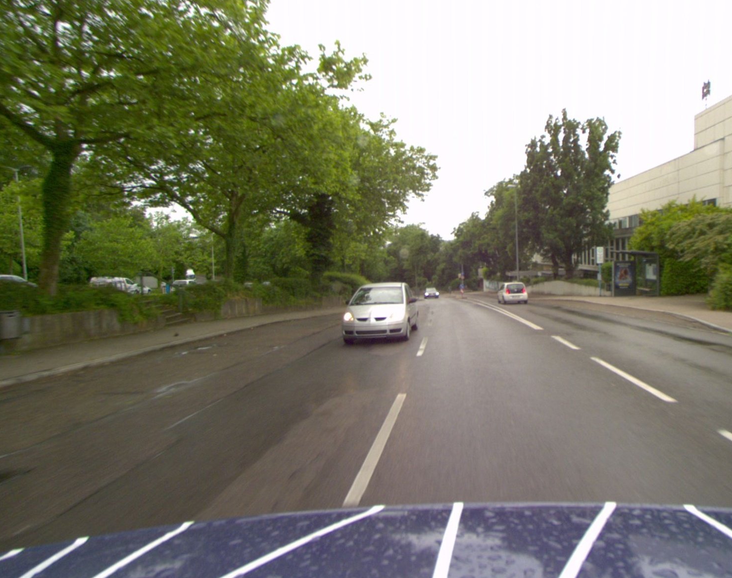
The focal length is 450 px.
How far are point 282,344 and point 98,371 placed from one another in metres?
4.28

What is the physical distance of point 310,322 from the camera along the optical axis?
20523 millimetres

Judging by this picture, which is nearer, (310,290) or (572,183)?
(310,290)

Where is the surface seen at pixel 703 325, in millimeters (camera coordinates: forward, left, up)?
(11822, -10160, -1124)

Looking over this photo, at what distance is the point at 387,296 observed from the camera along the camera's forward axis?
14138 millimetres

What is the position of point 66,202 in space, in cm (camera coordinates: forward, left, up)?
(1273, 703, 212)

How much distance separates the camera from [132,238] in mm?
63580

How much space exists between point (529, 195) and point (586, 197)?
265 inches

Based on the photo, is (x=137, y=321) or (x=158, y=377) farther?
(x=137, y=321)

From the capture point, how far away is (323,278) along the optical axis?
107ft

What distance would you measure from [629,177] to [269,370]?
5076 cm

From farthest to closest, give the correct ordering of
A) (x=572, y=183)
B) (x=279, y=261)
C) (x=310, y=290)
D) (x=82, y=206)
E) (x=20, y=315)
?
1. (x=279, y=261)
2. (x=572, y=183)
3. (x=310, y=290)
4. (x=82, y=206)
5. (x=20, y=315)

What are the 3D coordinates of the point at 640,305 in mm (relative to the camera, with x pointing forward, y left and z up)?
(19667, -13380, -817)

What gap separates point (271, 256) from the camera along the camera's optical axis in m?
76.5

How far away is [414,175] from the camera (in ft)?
93.0

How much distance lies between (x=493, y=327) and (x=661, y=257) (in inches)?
623

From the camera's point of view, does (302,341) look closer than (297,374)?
No

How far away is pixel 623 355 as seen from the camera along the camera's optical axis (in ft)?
27.0

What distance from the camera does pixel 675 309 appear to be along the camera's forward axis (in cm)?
1637

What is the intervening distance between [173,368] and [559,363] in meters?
7.79

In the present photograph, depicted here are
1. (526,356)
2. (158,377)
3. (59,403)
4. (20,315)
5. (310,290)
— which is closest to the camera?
(59,403)

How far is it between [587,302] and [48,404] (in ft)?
81.0

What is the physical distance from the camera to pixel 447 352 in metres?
9.98
